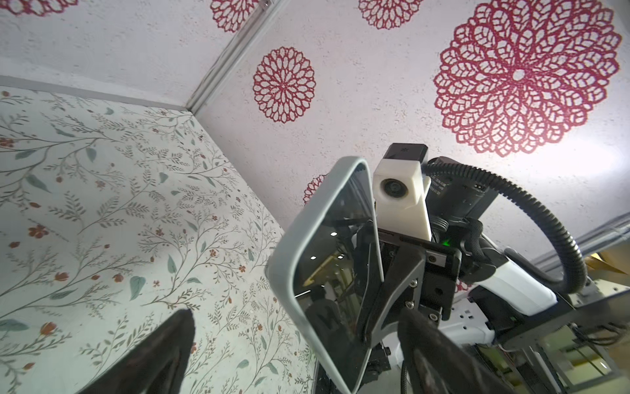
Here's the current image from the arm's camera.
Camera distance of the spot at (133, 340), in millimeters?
276 millimeters
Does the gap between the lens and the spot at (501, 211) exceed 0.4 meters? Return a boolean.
True
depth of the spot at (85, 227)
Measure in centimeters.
30.8 centimeters
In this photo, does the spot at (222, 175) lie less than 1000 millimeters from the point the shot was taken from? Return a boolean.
True
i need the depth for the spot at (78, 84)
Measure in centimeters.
45.9 centimeters
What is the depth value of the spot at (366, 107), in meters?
0.659 meters
